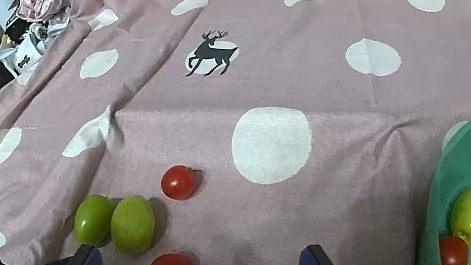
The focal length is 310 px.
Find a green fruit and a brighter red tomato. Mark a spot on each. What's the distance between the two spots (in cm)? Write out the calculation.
Green fruit: pixel (133, 217), depth ≈ 22.9 cm
Brighter red tomato: pixel (454, 252), depth ≈ 14.8 cm
Difference across the image ≈ 21.7 cm
Depth difference = 22.9 - 14.8 = 8.1 cm
Straight-line distance = sqrt(difference across the image^2 + depth difference^2) = sqrt(21.7^2 + 8.1^2) = 23.2 cm
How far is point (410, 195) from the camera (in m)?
0.17
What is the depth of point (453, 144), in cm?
14.0
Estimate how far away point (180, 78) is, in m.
0.36
